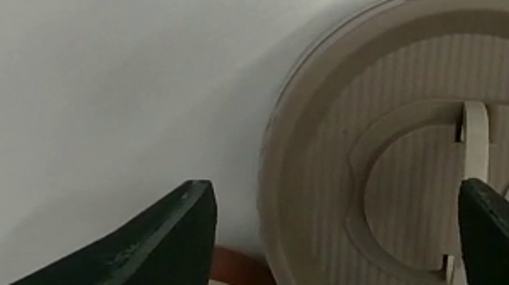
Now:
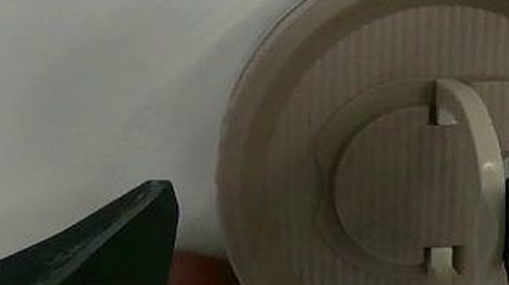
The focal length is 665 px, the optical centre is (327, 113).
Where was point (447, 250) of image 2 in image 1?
hidden
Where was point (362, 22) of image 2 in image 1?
[399, 45]
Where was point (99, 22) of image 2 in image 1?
[157, 30]
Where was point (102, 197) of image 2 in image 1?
[147, 191]
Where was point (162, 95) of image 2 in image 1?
[209, 101]
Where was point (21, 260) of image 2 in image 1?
on the gripper
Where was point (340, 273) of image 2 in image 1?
[364, 274]
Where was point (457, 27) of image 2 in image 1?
[486, 55]
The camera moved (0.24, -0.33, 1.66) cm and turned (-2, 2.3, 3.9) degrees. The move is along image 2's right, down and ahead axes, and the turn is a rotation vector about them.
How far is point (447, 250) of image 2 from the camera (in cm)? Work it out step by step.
Match in image 1: hidden, so can't triangulate
Depth ≈ 17.5 cm
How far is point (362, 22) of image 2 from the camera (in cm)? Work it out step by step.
Match in image 1: (399, 45)
Lens distortion: small
With the camera's turn undone = (399, 45) rotated by (2, -2.3, -3.9) degrees = (367, 18)
Shift in x = 367 - 362 = 5 px, too small to triangulate
Depth ≈ 16.1 cm
